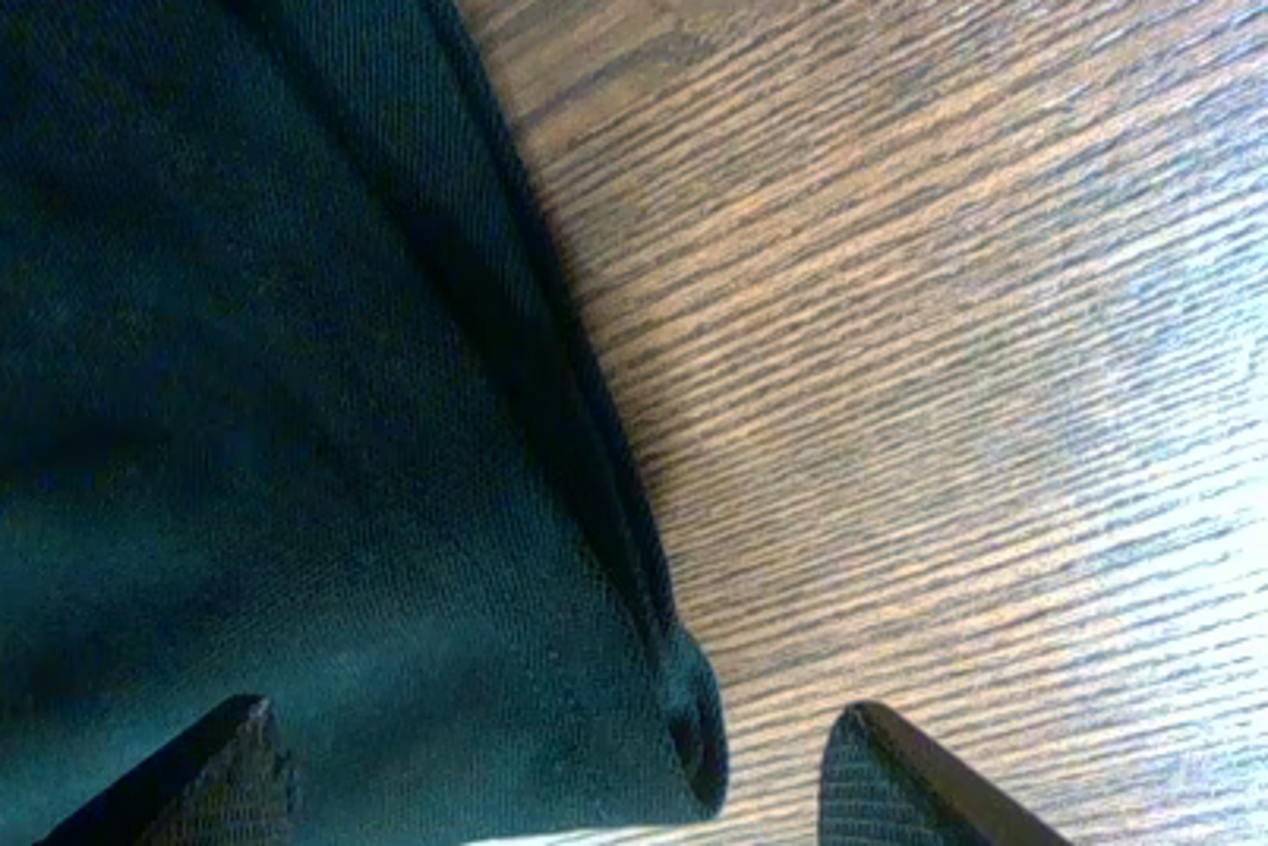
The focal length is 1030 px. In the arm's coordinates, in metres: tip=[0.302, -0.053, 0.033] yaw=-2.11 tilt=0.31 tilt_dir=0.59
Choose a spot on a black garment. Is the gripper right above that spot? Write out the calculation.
Black garment: at (89, 424)
Where the gripper would land: (643, 550)
Error right in the picture ≈ -0.084 m
Error up in the picture ≈ 0.009 m
Picture right, in the arm's axes = (cos(yaw), sin(yaw)) = (cos(-2.11), sin(-2.11)) = (-0.513, -0.858)
Picture up, in the arm's axes = (-sin(yaw), cos(yaw)) = (0.858, -0.513)
Move = error right * picture right + error up * picture up = -0.084 * (-0.513, -0.858) + 0.009 * (0.858, -0.513) = (0.051, 0.067) m
Goal = tip + move = (0.302, -0.053) + (0.051, 0.067) = (0.353, 0.014) m
Length of the move = sqrt(0.051^2 + 0.067^2) = 0.084 m
Lined up (within 0.02 m)? 0.084 >= 0.02, so no
